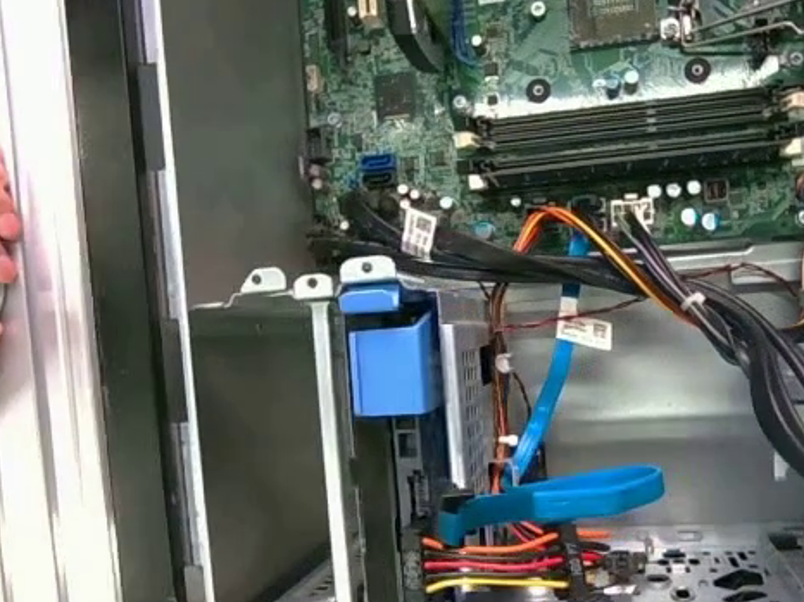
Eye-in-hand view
**Question:** Width across the blue plastic block at (395, 361), please. Answer in a sentence.
**Answer:** Width-wise, the blue plastic block at (395, 361) comes in at 2.7 centimeters.

